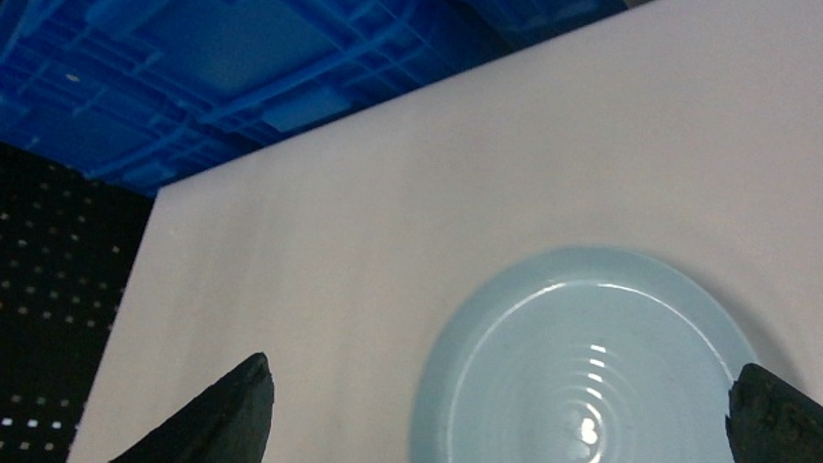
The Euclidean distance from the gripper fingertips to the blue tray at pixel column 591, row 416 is 7.1 inches.
